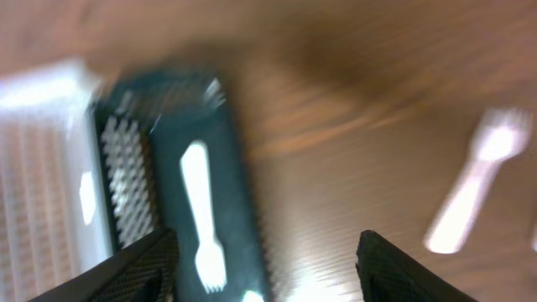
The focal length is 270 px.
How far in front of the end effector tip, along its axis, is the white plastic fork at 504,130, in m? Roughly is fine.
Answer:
approx. 0.19 m
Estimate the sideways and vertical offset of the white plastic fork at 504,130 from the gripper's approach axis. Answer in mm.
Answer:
242 mm to the right, then 25 mm down
